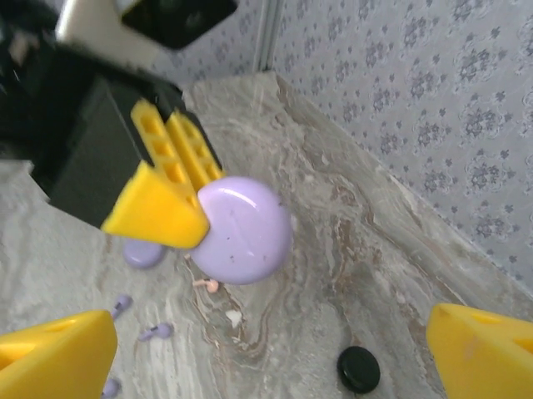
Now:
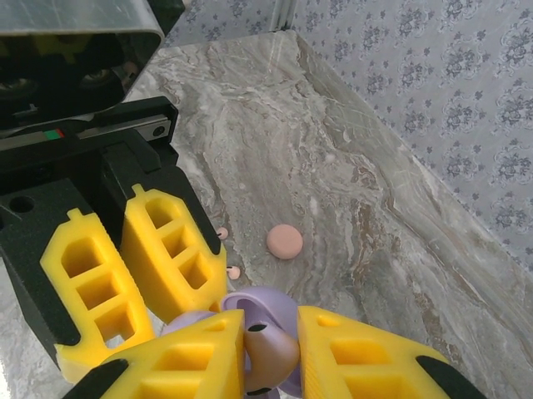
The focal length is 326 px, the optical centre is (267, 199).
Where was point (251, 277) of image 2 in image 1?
[230, 290]
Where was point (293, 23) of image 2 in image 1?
[273, 65]
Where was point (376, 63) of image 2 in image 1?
[348, 93]
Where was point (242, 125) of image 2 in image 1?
[224, 151]
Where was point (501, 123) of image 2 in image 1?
[466, 136]
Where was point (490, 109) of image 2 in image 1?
[455, 124]
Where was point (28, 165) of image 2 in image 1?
moved
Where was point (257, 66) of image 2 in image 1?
[239, 101]
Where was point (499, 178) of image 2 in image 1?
[473, 188]
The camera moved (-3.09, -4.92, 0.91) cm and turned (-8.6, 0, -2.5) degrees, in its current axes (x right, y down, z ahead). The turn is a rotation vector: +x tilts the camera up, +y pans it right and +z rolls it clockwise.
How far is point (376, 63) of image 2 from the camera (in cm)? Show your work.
Match in image 1: (348, 93)
Lens distortion: small
Without the rotation = (348, 93) rotated by (8.6, 0, 2.5) degrees = (359, 40)
Shift in y = 40 − 63 = -23 px
Pixels from centre = 40 − 199 = -159 px
Depth = (focal length × move down − pixels from centre × move ahead) / shift = (326 × (-4.92) − (-159) × 0.91) / (-23) = (-1603.92 − (-144.69)) / (-23) = -1459.23 / (-23) = 63.4 cm
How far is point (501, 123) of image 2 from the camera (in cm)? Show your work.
Match in image 1: (466, 136)
Lens distortion: small
Without the rotation = (466, 136) rotated by (8.6, 0, 2.5) degrees = (478, 93)
Shift in y = 93 − 123 = -30 px
Pixels from centre = 93 − 199 = -106 px
Depth = (focal length × move down − pixels from centre × move ahead) / shift = (326 × (-4.92) − (-106) × 0.91) / (-30) = (-1603.92 − (-96.46)) / (-30) = -1507.46 / (-30) = 50.2 cm
